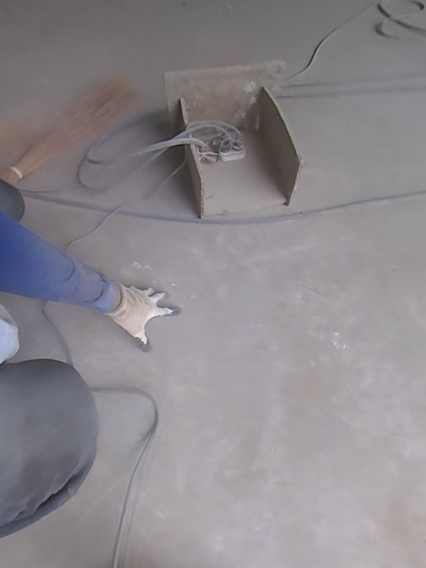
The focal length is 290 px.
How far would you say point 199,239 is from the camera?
0.777m

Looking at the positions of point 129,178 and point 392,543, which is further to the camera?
point 129,178

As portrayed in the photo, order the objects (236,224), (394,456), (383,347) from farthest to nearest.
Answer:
(236,224)
(383,347)
(394,456)

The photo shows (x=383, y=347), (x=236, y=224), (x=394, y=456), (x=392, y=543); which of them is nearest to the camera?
(x=392, y=543)

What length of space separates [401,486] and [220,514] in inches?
12.04

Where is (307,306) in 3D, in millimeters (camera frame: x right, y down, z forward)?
(216, 53, 665)

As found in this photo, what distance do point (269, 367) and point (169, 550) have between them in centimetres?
34.1

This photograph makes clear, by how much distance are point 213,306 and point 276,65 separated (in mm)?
660

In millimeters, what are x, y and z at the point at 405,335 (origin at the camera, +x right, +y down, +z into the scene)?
(410, 110, 619)

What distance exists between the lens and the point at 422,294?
0.663 m

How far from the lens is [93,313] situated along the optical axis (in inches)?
26.59

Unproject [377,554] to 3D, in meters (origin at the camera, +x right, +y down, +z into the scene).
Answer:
(0.252, 0.417, 0.446)

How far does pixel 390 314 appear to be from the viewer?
0.649 metres

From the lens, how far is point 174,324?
661mm

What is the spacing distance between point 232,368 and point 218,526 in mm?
257

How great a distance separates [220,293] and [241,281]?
0.201ft

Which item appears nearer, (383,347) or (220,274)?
(383,347)

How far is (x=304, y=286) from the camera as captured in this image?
0.691 metres

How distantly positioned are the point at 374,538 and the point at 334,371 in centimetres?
26.0

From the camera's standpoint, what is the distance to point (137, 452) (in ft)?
1.726

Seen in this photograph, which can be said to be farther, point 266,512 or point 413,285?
point 413,285

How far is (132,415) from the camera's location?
0.556 meters

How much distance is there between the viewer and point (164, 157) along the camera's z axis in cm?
79.6
